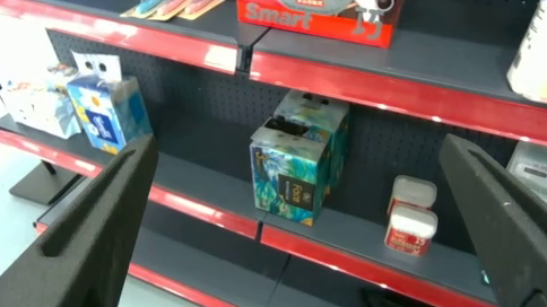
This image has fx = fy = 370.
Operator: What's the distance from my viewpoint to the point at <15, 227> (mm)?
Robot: Approximately 1201 mm
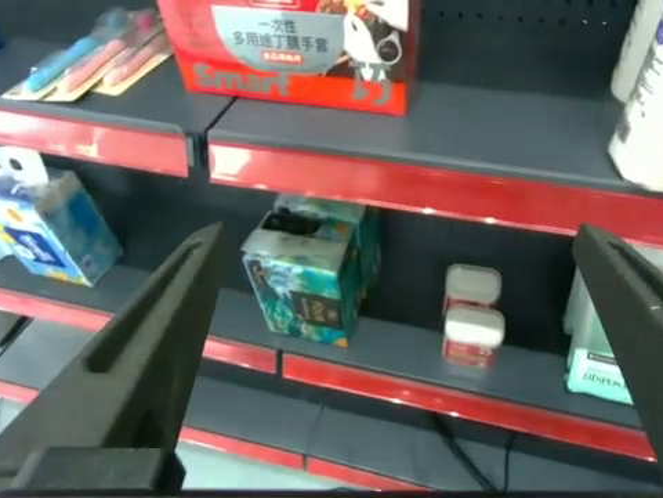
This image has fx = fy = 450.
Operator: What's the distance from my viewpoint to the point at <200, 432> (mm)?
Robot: Approximately 946 mm
